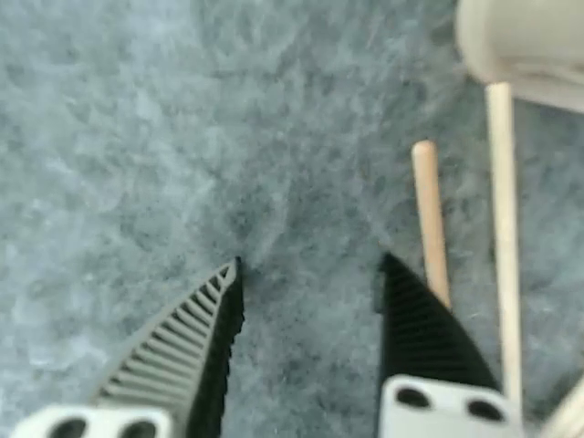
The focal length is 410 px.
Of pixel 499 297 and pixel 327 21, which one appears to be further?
pixel 499 297

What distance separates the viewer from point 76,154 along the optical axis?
10.7 centimetres

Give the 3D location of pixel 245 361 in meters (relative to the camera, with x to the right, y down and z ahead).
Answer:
(-0.014, 0.044, 0.128)

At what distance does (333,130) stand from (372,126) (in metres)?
0.01

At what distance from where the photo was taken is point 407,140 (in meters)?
0.11

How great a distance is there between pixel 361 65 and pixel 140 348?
0.09 m

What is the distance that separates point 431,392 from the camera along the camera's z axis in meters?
0.07

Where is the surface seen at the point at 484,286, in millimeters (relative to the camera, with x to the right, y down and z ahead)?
(60, 20, 127)

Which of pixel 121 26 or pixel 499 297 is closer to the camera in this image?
pixel 121 26

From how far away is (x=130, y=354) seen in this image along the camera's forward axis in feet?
0.29

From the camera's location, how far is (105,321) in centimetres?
12.1

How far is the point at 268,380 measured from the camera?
13.1cm

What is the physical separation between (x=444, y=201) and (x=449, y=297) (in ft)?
0.10

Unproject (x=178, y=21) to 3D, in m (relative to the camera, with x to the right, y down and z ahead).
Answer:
(-0.027, -0.048, 0.100)

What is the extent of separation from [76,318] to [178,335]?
44mm

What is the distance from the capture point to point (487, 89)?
110 millimetres

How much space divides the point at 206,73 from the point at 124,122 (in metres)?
0.03

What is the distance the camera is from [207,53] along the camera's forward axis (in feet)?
0.34

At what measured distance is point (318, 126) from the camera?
109 millimetres

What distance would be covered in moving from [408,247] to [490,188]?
0.093 feet
